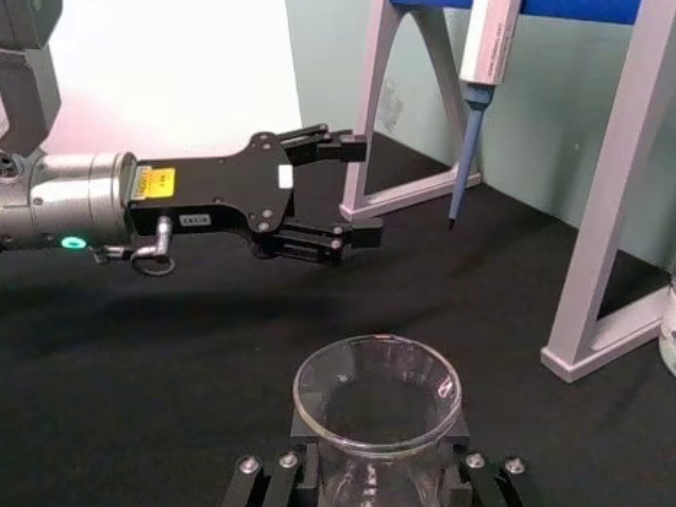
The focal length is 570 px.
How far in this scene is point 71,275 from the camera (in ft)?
1.733

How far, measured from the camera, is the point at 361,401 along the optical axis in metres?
0.166

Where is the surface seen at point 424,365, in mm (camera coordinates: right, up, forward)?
(25, -32, 162)

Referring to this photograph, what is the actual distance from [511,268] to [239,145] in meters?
0.735

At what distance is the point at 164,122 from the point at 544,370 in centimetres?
85.7

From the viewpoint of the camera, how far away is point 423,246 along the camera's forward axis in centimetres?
51.5

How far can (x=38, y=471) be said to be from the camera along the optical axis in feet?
1.083

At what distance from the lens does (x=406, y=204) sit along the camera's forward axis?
0.593 meters

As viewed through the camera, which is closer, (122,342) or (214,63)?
(122,342)

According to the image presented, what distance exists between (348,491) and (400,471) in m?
0.014

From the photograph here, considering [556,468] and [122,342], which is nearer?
[556,468]

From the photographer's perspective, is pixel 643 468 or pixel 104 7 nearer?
pixel 643 468

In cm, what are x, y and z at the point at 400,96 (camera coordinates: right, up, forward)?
(8.3, 20.8, 74.5)

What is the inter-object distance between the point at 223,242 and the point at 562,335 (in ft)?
1.084

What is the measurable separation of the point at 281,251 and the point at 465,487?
0.215m

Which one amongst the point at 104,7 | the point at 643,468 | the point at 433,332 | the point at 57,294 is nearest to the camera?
the point at 643,468

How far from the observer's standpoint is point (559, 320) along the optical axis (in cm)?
35.1

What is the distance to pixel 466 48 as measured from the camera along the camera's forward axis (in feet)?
1.197

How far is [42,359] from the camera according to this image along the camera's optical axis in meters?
0.420

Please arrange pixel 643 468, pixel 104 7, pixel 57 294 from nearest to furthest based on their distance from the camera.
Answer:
pixel 643 468 < pixel 57 294 < pixel 104 7

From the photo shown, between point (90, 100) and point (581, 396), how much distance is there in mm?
919

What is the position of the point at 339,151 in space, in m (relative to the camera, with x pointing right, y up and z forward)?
(0.001, 0.068, 0.377)

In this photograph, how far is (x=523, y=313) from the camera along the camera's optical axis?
0.415 m
